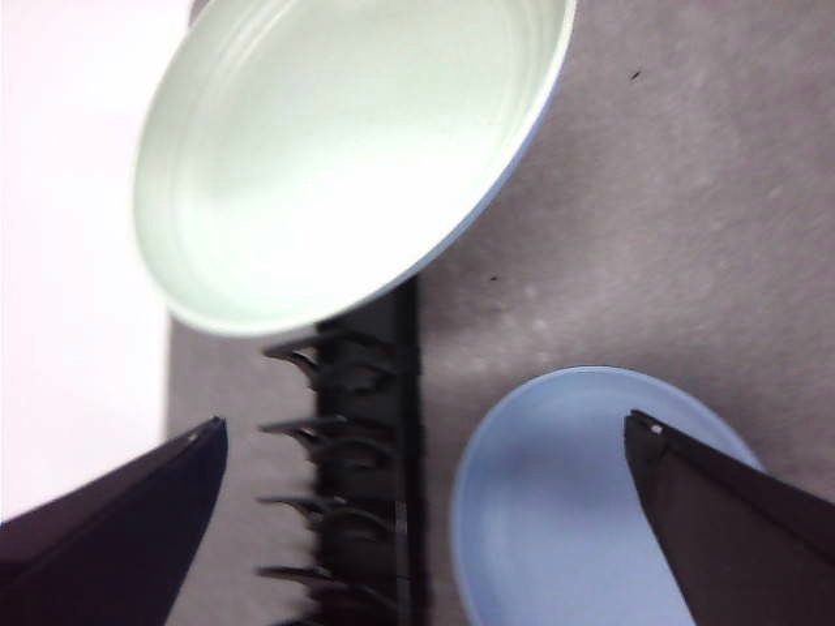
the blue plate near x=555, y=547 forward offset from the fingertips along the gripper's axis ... 0.182 meters.
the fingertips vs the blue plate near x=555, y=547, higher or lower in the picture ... Higher.
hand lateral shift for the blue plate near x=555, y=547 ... Right 0.080 meters.
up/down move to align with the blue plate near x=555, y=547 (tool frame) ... Down 0.195 meters.
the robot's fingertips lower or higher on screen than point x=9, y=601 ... Higher.
